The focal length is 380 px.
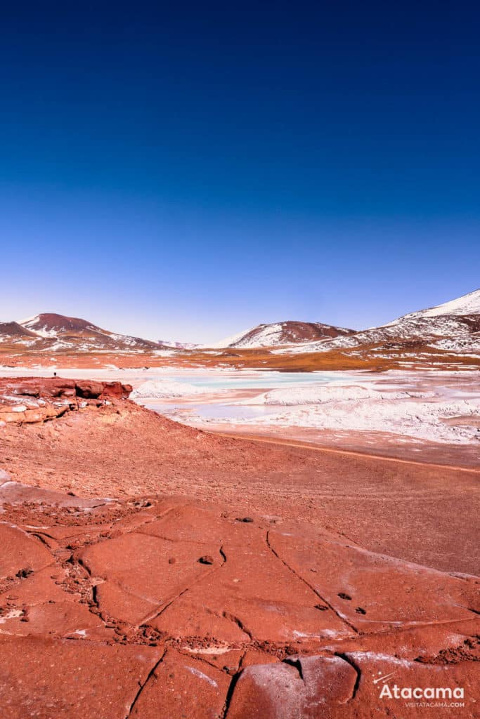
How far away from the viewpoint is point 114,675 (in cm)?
381

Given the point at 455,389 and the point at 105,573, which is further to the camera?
the point at 455,389

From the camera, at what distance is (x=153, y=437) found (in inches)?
670

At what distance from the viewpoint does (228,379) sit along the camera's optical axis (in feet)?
198

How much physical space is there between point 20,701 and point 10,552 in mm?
3034

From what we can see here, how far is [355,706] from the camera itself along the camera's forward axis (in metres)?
3.69

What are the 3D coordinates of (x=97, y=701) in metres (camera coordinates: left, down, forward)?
(1.33, 3.19, 3.55)

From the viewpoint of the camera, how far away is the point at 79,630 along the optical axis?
4402mm

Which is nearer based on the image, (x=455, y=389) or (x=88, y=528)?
(x=88, y=528)

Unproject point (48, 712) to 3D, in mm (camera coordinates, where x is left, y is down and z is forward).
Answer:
(1708, 3144, 3389)

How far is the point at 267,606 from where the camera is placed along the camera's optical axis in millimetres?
5211

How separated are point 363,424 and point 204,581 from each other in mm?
19426

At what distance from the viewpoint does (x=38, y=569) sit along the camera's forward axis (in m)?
5.64

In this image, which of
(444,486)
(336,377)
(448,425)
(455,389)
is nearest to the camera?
(444,486)

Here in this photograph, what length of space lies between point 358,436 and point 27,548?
17515mm

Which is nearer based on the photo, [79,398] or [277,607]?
[277,607]

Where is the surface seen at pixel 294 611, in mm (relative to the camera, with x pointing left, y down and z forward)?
(-744, 3430, 5168)

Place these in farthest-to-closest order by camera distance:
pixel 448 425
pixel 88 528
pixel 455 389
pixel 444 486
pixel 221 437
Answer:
1. pixel 455 389
2. pixel 448 425
3. pixel 221 437
4. pixel 444 486
5. pixel 88 528

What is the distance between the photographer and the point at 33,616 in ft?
15.1

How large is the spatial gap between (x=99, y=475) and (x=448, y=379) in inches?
2262

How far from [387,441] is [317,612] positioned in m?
15.8

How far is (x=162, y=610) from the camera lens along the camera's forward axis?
4.92 metres

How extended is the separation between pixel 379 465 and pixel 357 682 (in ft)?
38.4
